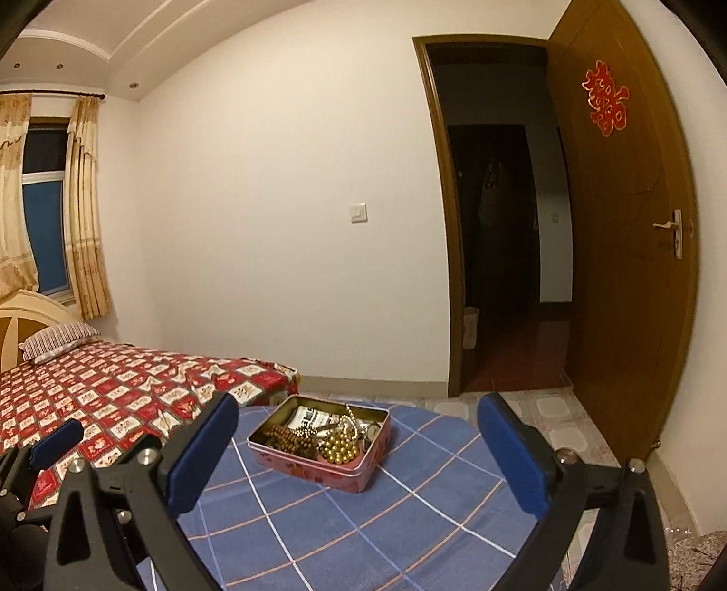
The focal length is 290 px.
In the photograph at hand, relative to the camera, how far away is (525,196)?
2.62 m

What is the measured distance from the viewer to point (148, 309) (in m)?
2.08

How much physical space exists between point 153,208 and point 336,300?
1.78m

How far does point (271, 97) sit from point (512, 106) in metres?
2.55

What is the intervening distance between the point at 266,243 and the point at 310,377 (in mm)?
881

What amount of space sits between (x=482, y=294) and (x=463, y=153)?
60.13 inches

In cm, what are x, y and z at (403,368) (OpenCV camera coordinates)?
(22.9, 41.6, 162.9)

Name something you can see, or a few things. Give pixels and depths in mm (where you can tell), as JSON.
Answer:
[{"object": "pink tin box", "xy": [316, 472], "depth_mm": 353}, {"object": "blue checked cloth", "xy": [363, 525], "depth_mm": 279}, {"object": "open wooden door", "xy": [619, 254]}, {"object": "red patterned cover", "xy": [126, 391], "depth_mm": 653}]

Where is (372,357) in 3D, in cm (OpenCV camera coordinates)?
(5.4, 35.9, 166.1)

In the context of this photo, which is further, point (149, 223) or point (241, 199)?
point (149, 223)

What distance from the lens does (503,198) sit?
8.833 ft

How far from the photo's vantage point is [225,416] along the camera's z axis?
3.80 inches

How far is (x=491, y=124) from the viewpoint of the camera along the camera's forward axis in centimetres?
253.2

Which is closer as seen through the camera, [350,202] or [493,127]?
[350,202]

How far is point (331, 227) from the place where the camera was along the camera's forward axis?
155.3cm

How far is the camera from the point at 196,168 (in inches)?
66.88

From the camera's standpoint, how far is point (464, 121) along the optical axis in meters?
2.61
